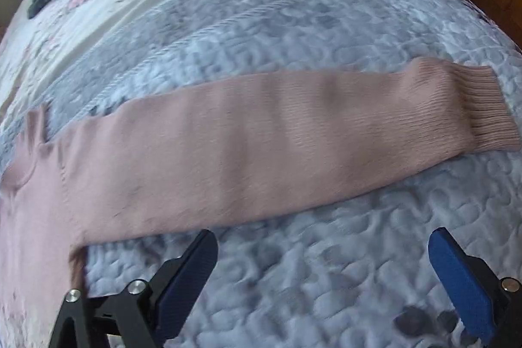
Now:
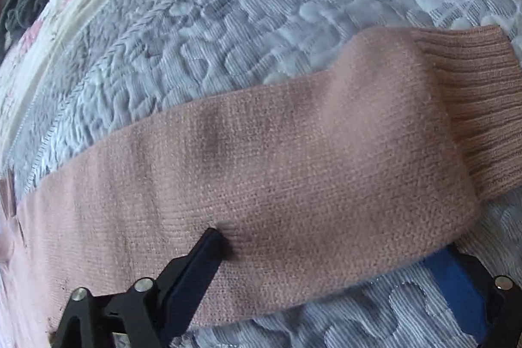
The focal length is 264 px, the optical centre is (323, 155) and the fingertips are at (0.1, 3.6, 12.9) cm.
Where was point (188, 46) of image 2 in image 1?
[308, 38]
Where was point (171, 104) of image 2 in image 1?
[295, 69]
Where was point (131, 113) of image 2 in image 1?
[256, 67]
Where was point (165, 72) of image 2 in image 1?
[289, 49]
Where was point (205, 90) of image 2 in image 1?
[323, 66]
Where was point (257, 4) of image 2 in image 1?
[353, 26]
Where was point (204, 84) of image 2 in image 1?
[323, 63]
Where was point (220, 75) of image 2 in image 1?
[333, 60]
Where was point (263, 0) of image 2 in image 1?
[358, 25]
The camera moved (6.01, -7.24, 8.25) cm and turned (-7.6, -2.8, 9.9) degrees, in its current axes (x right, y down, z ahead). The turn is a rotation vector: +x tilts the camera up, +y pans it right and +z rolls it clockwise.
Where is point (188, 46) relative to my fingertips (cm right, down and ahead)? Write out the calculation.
Match in image 1: (308, 38)
Lens distortion: too large to triangulate
Depth by eye ≈ 14.5 cm
Right of the camera ≈ -8.8 cm
Down from the camera ≈ -7.1 cm
Offset = (right, down, depth) − fingertips = (-8.8, -7.1, 14.5) − (0.1, 3.6, 12.9) = (-8.9, -10.7, 1.6) cm
Between the fingers? no
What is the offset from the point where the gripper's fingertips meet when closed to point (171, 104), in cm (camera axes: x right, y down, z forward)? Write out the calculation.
Match in image 1: (295, 69)
Lens distortion: too large to triangulate
Depth by eye ≈ 13.7 cm
Right of the camera ≈ -9.1 cm
Down from the camera ≈ -3.1 cm
Offset = (right, down, depth) − fingertips = (-9.1, -3.1, 13.7) − (0.1, 3.6, 12.9) = (-9.2, -6.7, 0.8) cm
Between the fingers? no
